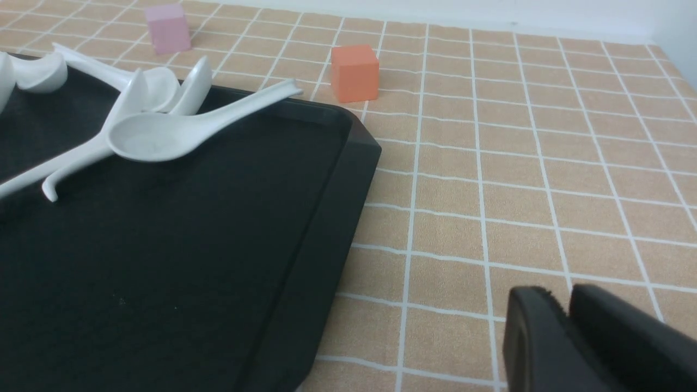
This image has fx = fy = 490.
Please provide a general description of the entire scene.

A black tray holding several white utensils, including a spoon, rests on a tan surface marked with a grid of pale lines. An orange block and a pinkish-purple block sit on the surface beyond the tray. A dark object, which appears to be part of a gripper, is visible at the lower right edge.

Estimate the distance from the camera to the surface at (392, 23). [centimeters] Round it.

58cm.

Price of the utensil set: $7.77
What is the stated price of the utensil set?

The stated price of the utensil set is $7.77.

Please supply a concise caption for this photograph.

White utensils in a black tray beside two coloured blocks on a tan tiled surface.

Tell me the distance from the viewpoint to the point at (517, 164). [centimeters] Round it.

39cm.

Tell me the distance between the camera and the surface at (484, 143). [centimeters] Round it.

41cm.

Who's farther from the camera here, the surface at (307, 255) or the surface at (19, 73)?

The surface at (19, 73).

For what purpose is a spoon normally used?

Eating, stirring or serving food.

